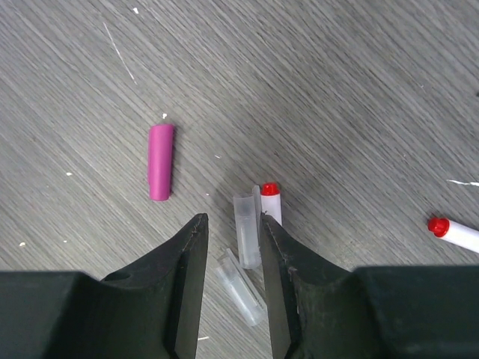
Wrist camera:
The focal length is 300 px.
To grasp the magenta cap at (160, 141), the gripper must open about 13 millimeters.
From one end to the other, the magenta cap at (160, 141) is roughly 40 millimeters.
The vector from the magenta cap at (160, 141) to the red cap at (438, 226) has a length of 143 millimeters.
